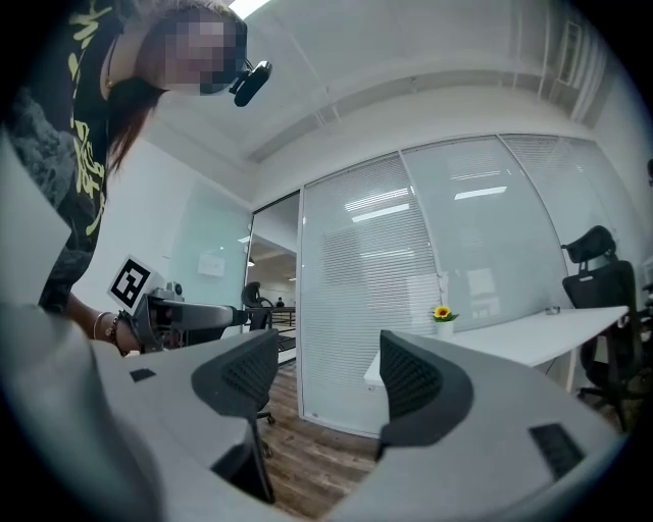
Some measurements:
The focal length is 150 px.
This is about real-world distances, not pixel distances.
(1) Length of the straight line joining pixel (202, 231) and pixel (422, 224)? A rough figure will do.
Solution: About 207 cm, straight-line.
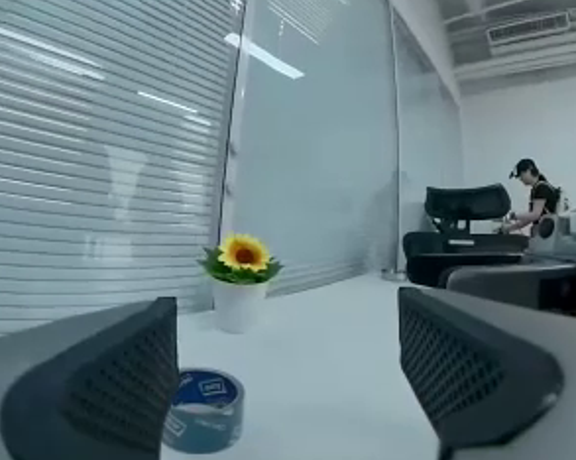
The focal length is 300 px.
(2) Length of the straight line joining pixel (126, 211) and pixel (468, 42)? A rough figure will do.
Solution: About 407 cm, straight-line.
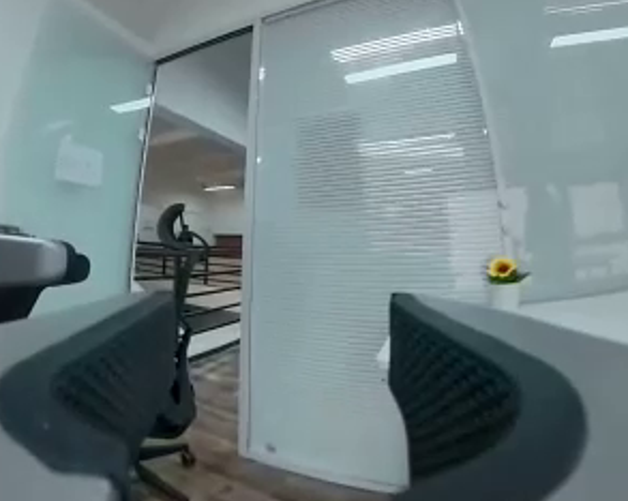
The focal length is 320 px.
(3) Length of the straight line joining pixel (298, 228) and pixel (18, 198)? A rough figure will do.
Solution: About 137 cm, straight-line.
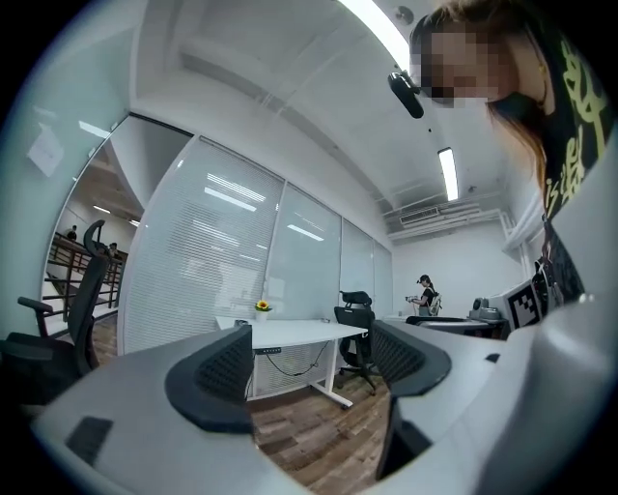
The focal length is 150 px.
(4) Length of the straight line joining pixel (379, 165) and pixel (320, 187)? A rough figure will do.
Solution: About 136 cm, straight-line.
